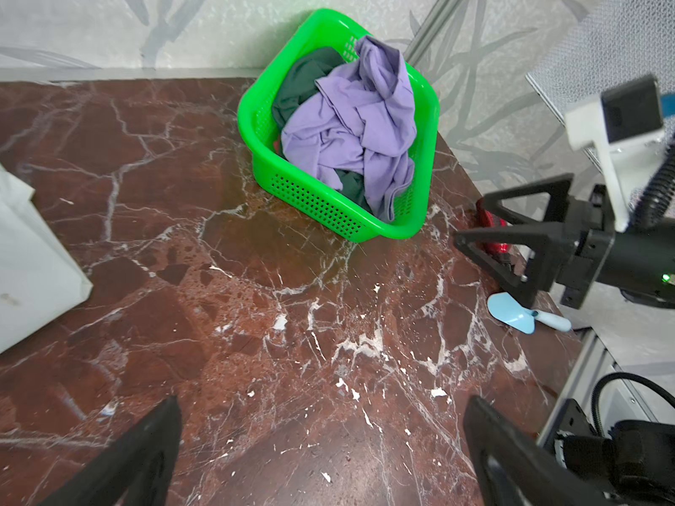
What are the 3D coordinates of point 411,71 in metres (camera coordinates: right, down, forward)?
(0.137, -0.317, 0.538)

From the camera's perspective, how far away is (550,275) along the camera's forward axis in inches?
8.86

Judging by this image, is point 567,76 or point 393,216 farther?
point 567,76

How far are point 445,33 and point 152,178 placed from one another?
0.711 m

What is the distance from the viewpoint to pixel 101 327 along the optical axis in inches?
10.14

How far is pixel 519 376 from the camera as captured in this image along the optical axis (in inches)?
19.49

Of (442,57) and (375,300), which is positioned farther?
(442,57)

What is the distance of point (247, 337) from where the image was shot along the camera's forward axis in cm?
31.6

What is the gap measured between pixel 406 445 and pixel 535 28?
72.8 centimetres

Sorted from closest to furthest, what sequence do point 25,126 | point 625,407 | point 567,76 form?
point 25,126 < point 567,76 < point 625,407

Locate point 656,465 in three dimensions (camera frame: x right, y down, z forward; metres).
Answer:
(0.369, 0.231, 0.351)

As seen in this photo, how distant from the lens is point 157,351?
271 mm

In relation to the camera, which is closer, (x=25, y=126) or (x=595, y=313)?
(x=25, y=126)

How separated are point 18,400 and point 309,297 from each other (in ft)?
0.899

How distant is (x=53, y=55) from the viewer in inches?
13.27

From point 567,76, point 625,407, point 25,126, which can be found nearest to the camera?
point 25,126

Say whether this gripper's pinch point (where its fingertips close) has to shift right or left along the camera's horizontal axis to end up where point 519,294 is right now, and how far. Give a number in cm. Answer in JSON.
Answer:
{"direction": "right", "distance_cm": 15.8}

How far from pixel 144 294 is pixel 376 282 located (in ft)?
0.977

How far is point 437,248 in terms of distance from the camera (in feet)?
1.731

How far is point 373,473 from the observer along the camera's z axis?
323 millimetres

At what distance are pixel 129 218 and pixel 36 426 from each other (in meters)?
0.189

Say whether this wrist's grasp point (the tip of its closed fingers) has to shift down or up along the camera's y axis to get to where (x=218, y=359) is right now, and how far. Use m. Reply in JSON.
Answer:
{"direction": "down", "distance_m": 0.055}

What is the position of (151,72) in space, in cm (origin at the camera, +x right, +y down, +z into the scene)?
(-27.9, -25.2, 40.9)

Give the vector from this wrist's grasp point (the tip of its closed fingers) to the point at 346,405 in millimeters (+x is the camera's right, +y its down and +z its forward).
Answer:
(16, 118, 244)

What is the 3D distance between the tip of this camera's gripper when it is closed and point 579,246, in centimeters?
22.9

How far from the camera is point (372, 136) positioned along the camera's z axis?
0.417 m

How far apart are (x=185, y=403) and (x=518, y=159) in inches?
29.67
